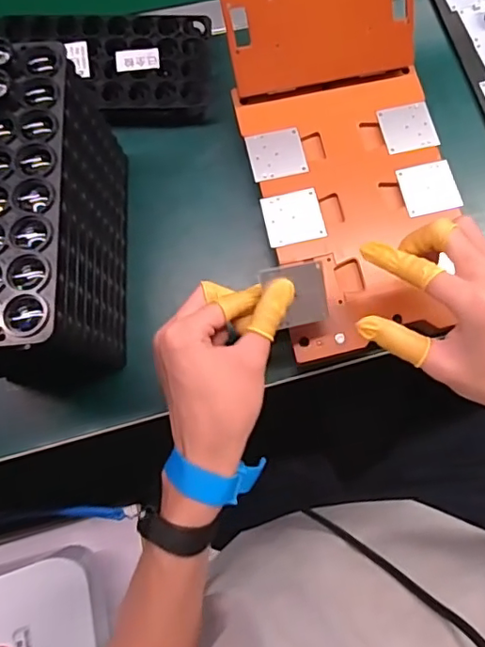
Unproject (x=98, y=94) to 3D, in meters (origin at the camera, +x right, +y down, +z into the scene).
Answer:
(-0.126, -0.203, 0.468)

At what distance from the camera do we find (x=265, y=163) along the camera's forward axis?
17.59 inches

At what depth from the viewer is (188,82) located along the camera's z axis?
46.8 centimetres

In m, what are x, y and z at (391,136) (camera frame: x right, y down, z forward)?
(0.131, -0.165, 0.444)

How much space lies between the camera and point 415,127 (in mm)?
443

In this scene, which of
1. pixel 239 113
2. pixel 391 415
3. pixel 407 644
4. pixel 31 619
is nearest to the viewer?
pixel 407 644

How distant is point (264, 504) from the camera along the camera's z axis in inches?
26.29

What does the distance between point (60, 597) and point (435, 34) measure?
64.1cm

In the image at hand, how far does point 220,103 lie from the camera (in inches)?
19.37

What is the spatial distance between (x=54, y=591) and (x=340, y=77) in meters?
0.52

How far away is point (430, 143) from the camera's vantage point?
440 millimetres

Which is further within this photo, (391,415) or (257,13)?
(391,415)

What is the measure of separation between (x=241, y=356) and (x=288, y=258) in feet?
0.35

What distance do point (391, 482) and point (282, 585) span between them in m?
0.33

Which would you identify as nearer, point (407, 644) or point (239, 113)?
point (407, 644)

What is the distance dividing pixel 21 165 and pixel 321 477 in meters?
0.50

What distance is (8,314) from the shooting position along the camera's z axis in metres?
0.32

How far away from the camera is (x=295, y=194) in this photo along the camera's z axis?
0.44 meters

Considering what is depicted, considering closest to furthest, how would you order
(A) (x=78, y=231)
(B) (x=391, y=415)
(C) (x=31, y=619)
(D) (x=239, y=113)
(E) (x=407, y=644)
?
(E) (x=407, y=644), (A) (x=78, y=231), (D) (x=239, y=113), (C) (x=31, y=619), (B) (x=391, y=415)

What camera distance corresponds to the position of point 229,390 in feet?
1.19

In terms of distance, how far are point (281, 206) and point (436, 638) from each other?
30.6 centimetres

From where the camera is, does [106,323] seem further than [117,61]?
No

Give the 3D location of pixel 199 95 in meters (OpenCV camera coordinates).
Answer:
(-0.039, -0.211, 0.478)
